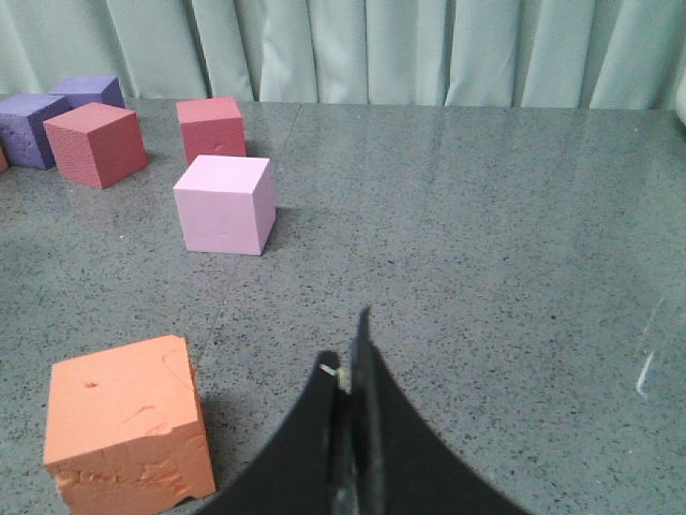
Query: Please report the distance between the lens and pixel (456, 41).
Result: 66.6 cm
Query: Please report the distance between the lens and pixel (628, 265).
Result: 42.3 cm
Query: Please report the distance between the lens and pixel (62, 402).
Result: 24.3 cm
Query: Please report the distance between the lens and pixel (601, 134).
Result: 63.1 cm
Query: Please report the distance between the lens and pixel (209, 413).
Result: 30.9 cm
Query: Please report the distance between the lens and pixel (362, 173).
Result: 55.4 cm
